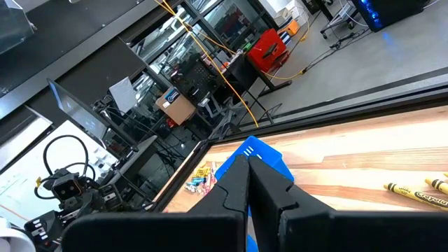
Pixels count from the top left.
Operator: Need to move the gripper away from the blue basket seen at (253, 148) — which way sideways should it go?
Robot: left
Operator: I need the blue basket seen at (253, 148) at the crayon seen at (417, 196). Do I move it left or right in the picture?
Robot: right
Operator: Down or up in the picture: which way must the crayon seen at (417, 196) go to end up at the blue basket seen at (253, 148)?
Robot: up
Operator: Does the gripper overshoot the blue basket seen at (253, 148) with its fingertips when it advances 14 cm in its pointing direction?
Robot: no
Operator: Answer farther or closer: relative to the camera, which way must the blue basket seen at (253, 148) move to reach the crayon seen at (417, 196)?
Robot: closer
